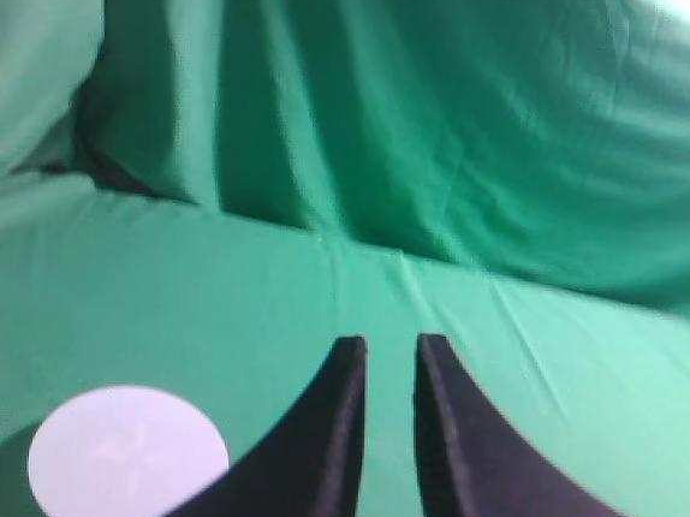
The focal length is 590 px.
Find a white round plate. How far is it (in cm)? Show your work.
Position in the image: (122, 453)
Opposite edges: (38, 504), (197, 408)
Size in pixels = sqrt((197 - 38)^2 + (504 - 408)^2) = 186 px
Real size ≈ 10.3 cm
Depth = focal length * real size / size in pixels = 590 * 10.3 / 186 = 32.7 cm
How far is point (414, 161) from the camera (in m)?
0.649
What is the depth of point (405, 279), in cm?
63.8
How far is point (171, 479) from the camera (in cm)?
34.1
